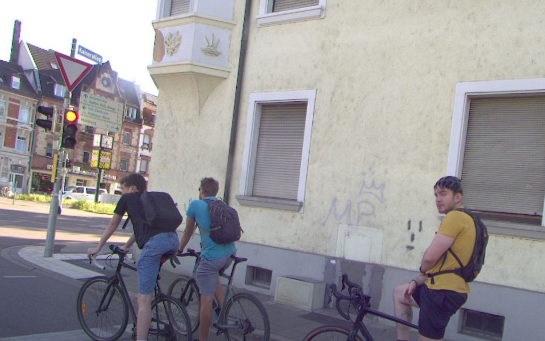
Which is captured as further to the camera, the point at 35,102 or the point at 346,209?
the point at 35,102

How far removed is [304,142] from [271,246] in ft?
6.22

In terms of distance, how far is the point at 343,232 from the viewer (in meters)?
7.59

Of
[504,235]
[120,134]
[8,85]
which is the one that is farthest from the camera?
[8,85]

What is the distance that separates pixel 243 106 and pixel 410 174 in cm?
375

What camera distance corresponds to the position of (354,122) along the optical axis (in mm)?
7703

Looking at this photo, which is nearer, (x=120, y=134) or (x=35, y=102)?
(x=120, y=134)

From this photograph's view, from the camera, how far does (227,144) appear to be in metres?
9.49

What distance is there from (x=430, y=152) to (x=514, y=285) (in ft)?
7.27

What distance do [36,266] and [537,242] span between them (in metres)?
8.95

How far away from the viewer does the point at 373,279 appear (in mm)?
6999

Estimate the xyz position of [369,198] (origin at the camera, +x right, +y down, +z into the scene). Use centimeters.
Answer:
(157, 43, 735)

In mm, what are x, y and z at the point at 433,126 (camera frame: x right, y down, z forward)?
(2430, -640, 6859)

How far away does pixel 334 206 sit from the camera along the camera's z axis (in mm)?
7713

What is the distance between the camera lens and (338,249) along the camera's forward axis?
24.8 ft

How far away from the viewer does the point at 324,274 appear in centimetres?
755

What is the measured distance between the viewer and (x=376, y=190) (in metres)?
7.30

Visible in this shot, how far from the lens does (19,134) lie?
2289 inches

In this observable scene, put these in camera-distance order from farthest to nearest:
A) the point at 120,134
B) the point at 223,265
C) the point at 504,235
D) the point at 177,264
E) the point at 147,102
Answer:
the point at 147,102
the point at 120,134
the point at 504,235
the point at 223,265
the point at 177,264

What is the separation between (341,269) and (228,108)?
13.1 ft

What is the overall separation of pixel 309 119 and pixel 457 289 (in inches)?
211

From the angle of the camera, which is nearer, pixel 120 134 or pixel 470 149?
pixel 470 149

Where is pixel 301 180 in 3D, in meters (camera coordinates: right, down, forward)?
(0.54, 0.17, 8.19)
